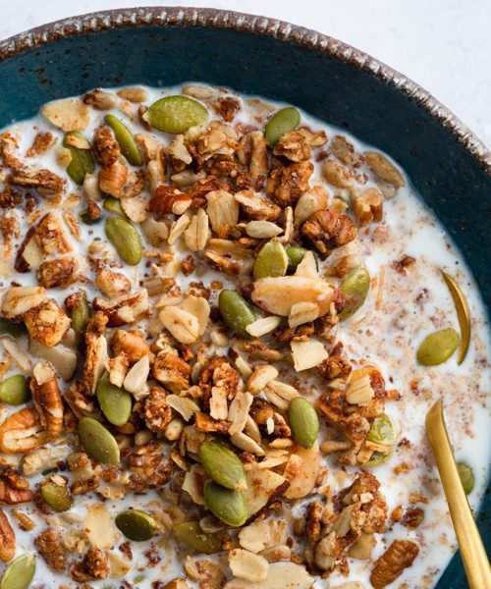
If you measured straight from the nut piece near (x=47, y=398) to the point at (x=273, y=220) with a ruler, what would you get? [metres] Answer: 0.069 m
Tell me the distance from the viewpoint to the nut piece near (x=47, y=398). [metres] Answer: 0.332 m
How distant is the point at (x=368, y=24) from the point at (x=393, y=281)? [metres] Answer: 0.076 m
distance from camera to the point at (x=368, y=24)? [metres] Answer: 0.380 m
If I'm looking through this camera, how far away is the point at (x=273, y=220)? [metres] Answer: 0.340 m
